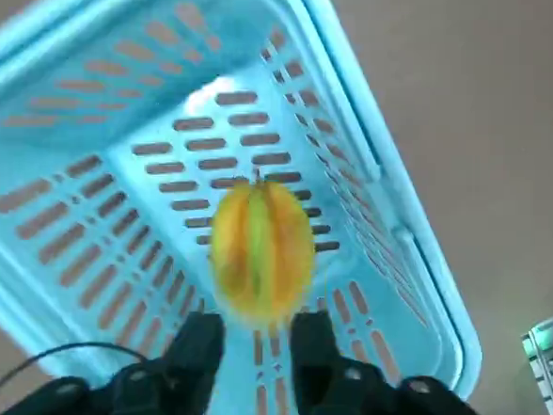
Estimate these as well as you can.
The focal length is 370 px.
### The point at [38, 186] is how far from the camera, in centimetres? Round it. Answer in JSON.
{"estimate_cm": 25}

### How far away does the point at [414, 254] sit from the point where this was shot, in centimetres? Round it. Answer in JSON.
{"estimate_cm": 20}

### Along the viewing direction, how far away is the point at [545, 370], in centimetres? Round it. Answer in JSON.
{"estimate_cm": 47}

### What's the depth to the point at [393, 17], in centimetres? Round it. Answer in JSON.
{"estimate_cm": 33}

### depth from camera for the point at [450, 296]
I need it in centimetres. Round it. Answer in JSON.
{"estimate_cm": 21}

